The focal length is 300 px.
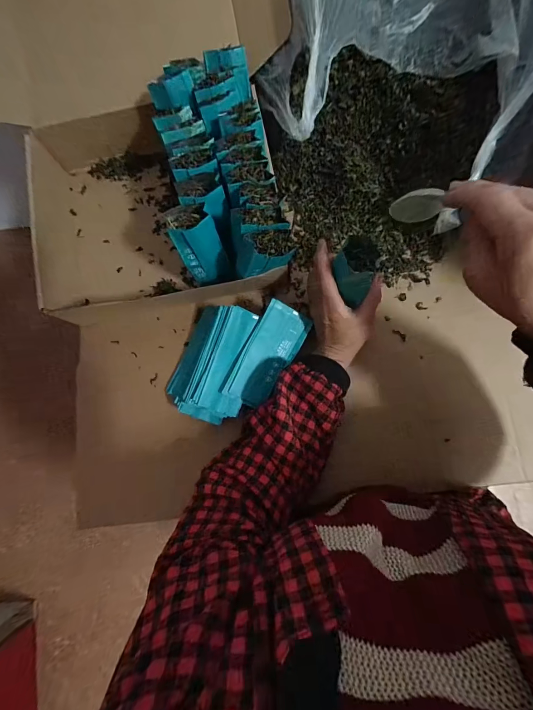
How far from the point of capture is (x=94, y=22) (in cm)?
48.8

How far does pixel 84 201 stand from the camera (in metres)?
0.489

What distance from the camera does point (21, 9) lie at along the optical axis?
438 mm

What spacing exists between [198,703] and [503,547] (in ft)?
0.748

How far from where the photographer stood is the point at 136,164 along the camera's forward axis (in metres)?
0.488

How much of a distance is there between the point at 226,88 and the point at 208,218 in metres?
0.166

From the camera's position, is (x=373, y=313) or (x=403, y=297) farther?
(x=403, y=297)

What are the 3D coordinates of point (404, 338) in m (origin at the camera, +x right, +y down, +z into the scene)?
(0.196, -0.023, 0.432)

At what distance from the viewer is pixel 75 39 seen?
1.550ft

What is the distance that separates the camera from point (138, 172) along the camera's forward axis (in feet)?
1.609

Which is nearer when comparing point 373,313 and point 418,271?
point 373,313

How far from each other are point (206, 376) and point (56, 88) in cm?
48.2

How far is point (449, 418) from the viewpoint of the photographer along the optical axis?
423 mm

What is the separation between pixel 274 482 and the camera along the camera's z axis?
13.25 inches

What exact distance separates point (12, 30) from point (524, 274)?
0.703m

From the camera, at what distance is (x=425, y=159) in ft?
1.361

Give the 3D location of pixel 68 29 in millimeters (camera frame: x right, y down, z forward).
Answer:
(-304, -501, 468)

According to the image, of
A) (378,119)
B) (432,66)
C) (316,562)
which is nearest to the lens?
(316,562)

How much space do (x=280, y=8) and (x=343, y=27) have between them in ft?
0.301

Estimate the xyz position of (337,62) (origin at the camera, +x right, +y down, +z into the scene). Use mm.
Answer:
(93, -384, 401)

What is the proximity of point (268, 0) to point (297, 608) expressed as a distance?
655 millimetres

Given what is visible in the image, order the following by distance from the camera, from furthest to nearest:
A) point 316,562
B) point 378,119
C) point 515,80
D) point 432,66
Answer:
1. point 378,119
2. point 432,66
3. point 515,80
4. point 316,562

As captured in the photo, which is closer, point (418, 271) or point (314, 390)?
point (314, 390)
